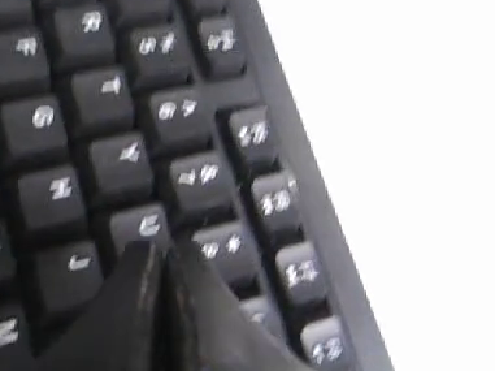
Do we move right or left to line up with the keyboard at pixel <13, 73>? Left, that's it.
Homework: in the wrist camera image, how far above or below the gripper axis is the keyboard at pixel <13, 73>? You need 0.033m up.
Question for the scene: gripper goes 0.096m ahead in its facing direction — is the keyboard at pixel <13, 73> still beyond it? no
